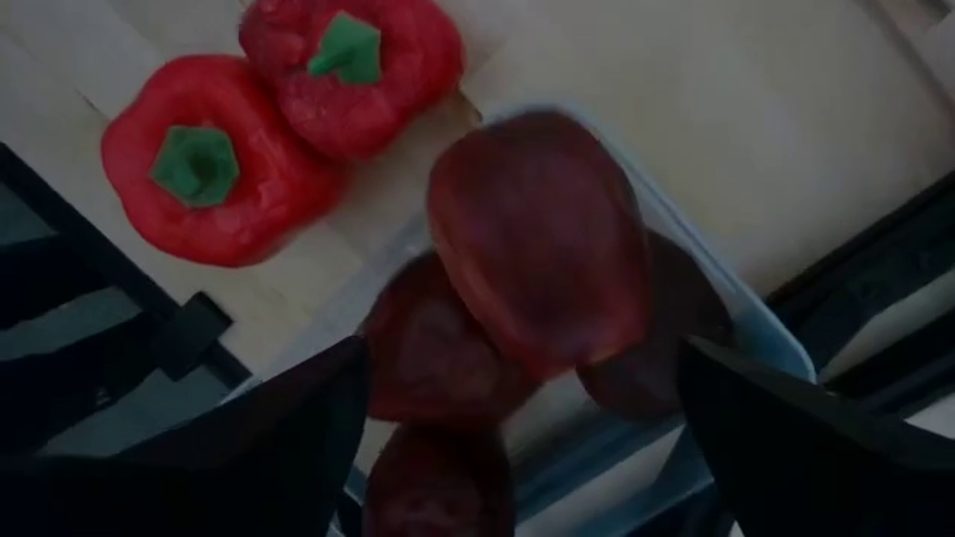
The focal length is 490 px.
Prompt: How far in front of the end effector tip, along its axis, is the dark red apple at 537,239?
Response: 0.031 m.

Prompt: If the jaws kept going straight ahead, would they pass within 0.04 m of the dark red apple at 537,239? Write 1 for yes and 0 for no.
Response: 1

